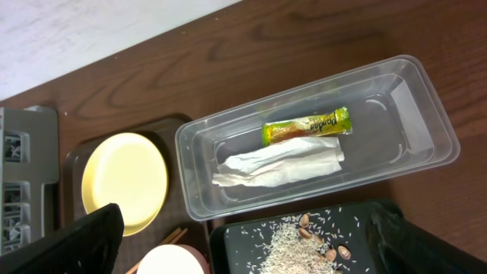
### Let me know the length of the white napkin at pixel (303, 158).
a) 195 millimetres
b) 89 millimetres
a

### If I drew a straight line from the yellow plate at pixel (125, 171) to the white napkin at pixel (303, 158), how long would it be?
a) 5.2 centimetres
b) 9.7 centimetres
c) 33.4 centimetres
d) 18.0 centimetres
c

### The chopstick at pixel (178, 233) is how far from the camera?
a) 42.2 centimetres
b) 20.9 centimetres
a

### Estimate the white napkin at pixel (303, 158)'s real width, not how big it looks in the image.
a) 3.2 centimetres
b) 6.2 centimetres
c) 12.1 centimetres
b

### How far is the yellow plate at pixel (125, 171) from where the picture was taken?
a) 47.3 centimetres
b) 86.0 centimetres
a

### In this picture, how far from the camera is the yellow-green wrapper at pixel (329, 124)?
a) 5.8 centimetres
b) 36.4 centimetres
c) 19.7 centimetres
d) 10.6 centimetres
b

